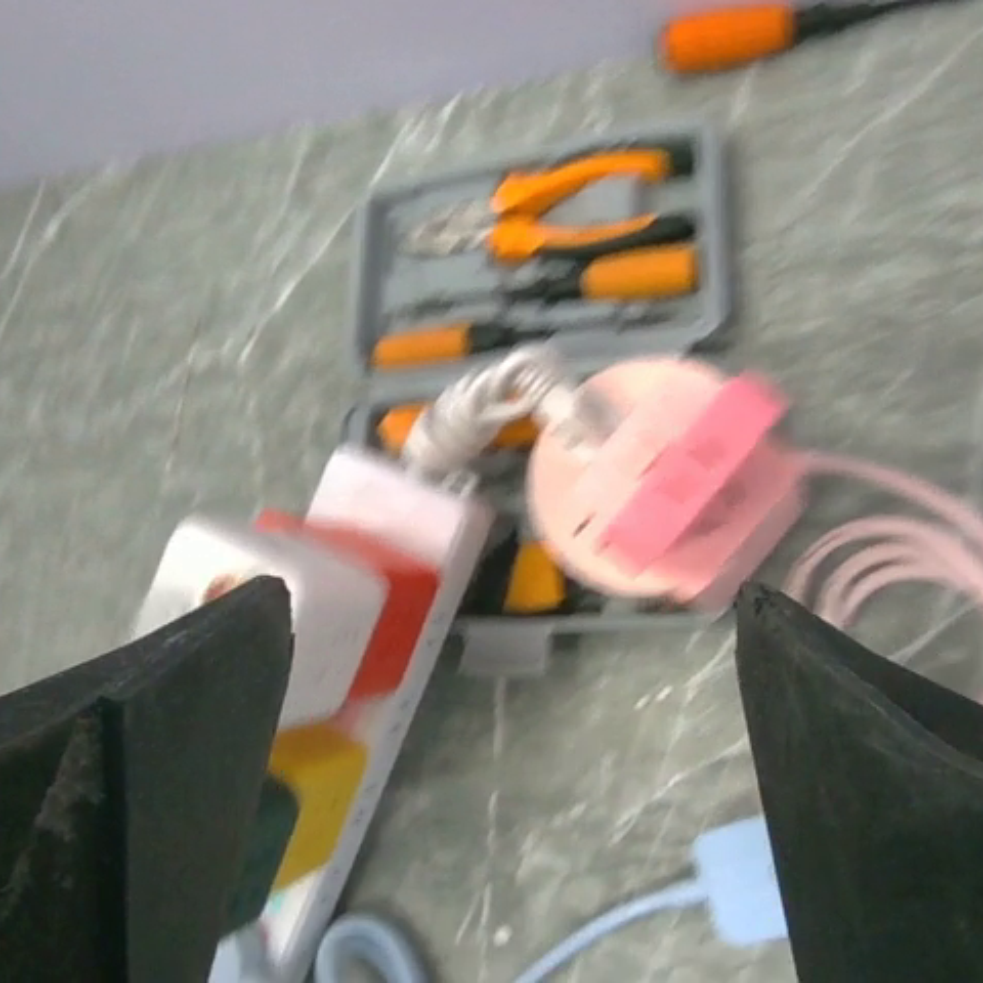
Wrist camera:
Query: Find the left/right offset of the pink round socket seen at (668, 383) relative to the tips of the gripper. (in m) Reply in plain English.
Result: The arm's lateral step to align the jaws with the pink round socket seen at (668, 383) is 0.056 m right.
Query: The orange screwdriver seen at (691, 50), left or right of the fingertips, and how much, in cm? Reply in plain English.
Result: The lateral offset of the orange screwdriver seen at (691, 50) from the gripper fingertips is 8.0 cm right.
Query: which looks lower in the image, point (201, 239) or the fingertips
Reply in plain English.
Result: In the image, the fingertips appear lower than point (201, 239).
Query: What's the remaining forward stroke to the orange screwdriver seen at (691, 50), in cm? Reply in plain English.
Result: Along where the gripper points, the separation between its tips and the orange screwdriver seen at (691, 50) is 37.7 cm.
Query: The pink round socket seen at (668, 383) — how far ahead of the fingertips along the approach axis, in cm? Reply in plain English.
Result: The approach-axis offset between the TCP and the pink round socket seen at (668, 383) is 18.4 cm.
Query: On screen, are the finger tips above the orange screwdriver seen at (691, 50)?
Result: No.
